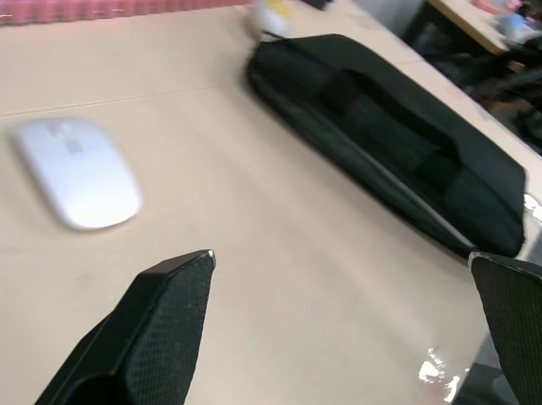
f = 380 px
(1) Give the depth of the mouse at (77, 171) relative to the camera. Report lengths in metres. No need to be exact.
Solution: ~0.27 m
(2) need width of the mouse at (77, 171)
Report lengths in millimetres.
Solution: ~68 mm
